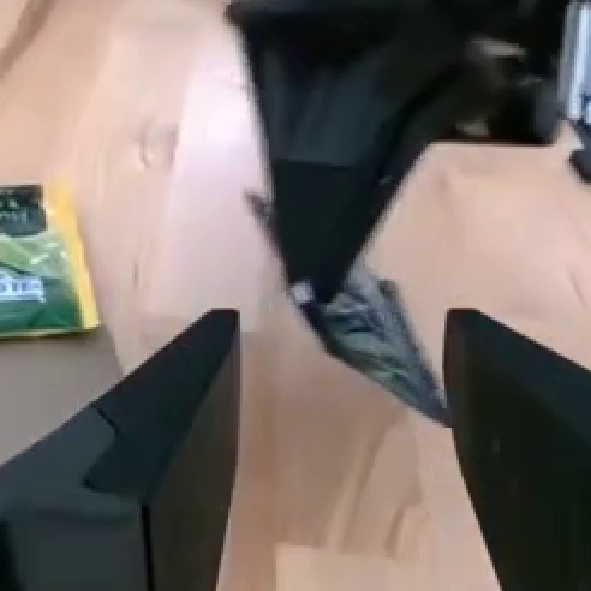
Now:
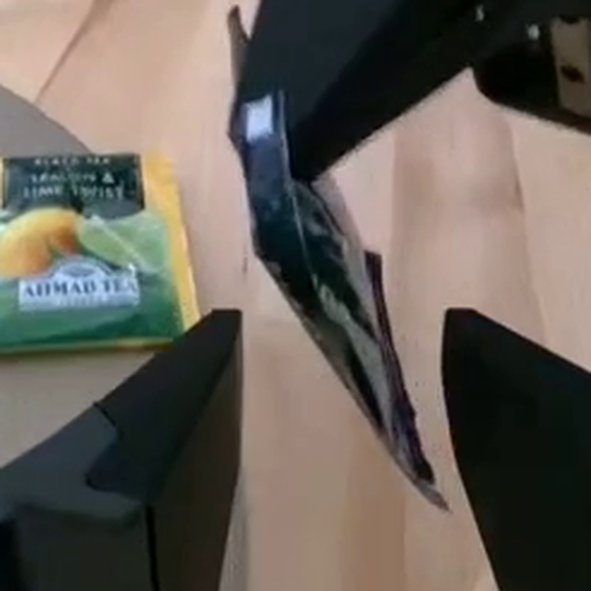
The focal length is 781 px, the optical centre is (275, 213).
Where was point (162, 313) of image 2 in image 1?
[65, 308]
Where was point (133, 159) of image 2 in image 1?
[35, 190]
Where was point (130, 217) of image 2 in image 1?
[34, 234]
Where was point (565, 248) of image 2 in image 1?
[411, 258]
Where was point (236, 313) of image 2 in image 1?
on the gripper
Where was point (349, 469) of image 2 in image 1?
hidden
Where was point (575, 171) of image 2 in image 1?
[419, 199]
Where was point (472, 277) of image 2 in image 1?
hidden
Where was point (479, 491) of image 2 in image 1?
on the gripper
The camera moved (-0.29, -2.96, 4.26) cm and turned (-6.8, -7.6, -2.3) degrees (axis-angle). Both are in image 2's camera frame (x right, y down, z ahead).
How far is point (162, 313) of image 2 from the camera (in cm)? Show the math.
In image 1: (65, 308)
Lens distortion: small
Corrected for the turn = (65, 308) rotated by (6.8, 7.6, 2.3) degrees = (172, 207)
Parallax in y = 207 - 313 = -106 px
Pixels from centre = 207 - 213 = -6 px
Depth = (focal length * move down - pixels from centre * move ahead) / parallax = (781 * (-2.96) - (-6) * 4.26) / (-106) = (-2311.76 - (-25.56)) / (-106) = -2286.2 / (-106) = 21.6 cm
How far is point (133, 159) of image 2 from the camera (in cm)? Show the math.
In image 1: (35, 190)
Lens distortion: small
Corrected for the turn = (35, 190) rotated by (6.8, 7.6, 2.3) degrees = (146, 91)
Parallax in y = 91 - 159 = -68 px
Pixels from centre = 91 - 213 = -122 px
Depth = (focal length * move down - pixels from centre * move ahead) / parallax = (781 * (-2.96) - (-122) * 4.26) / (-68) = (-2311.76 - (-519.72)) / (-68) = -1792.04 / (-68) = 26.4 cm
